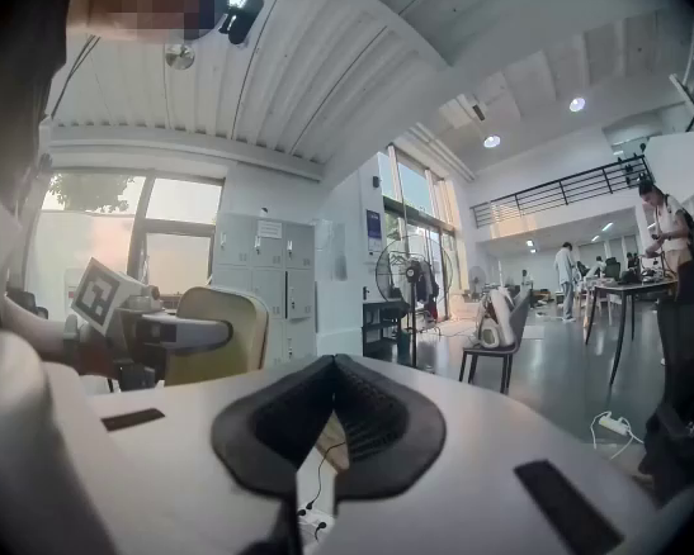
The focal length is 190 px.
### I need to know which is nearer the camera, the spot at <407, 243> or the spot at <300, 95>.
The spot at <300, 95>

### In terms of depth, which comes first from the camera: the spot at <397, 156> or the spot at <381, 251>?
The spot at <381, 251>

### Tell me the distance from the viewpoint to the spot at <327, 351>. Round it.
178 cm

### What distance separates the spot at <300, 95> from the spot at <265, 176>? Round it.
102 cm

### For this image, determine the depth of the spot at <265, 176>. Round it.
201 cm

